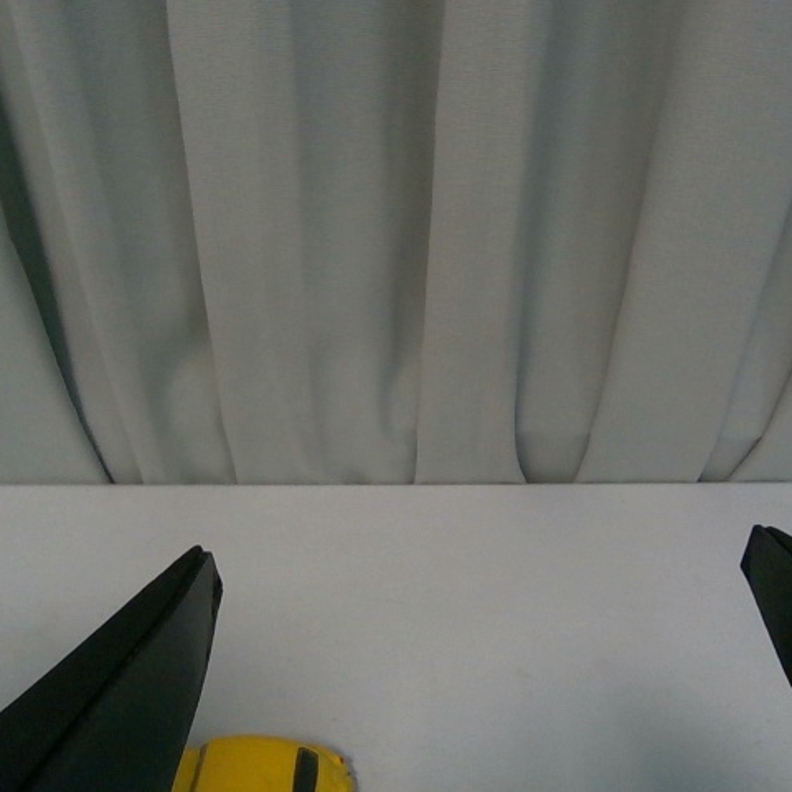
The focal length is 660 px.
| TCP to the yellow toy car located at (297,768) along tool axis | 4 in |
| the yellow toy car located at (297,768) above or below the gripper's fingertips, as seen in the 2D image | below |
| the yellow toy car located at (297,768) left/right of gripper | left |
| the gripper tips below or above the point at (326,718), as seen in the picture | above |
